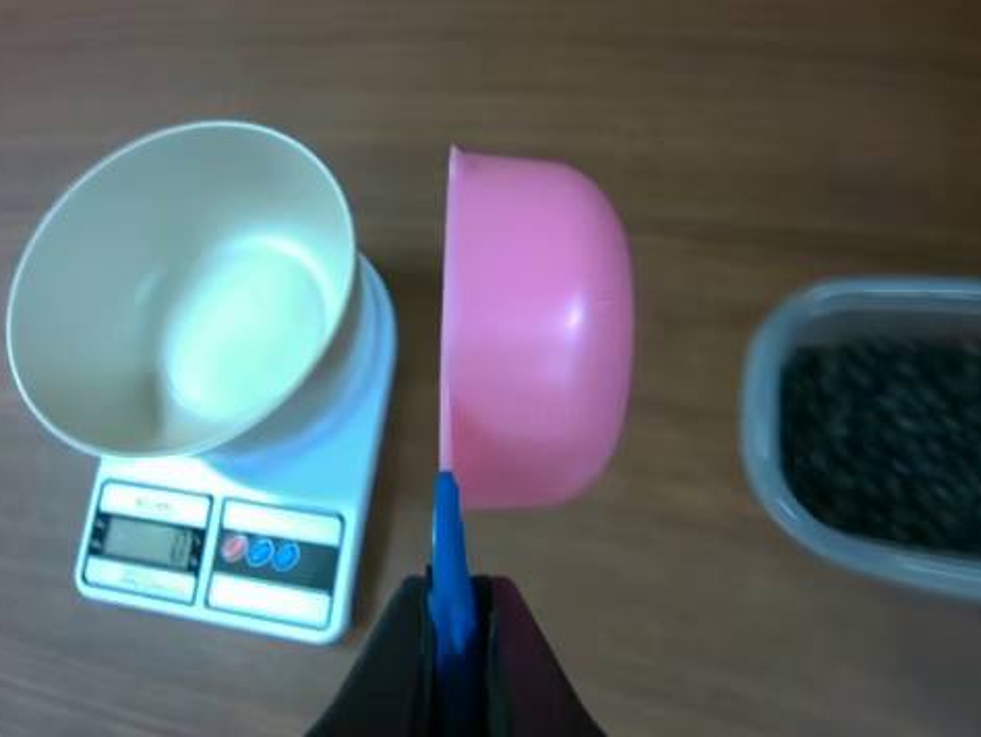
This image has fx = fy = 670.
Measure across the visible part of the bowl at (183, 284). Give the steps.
Actual size ~ 16.6 cm
Opposite edges: (46, 425), (315, 156)
Size in the image = sqrt((315 - 46)**2 + (425 - 156)**2) = 380 px
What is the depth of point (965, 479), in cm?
25.9
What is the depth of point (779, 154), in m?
0.380
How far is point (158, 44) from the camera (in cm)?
49.5
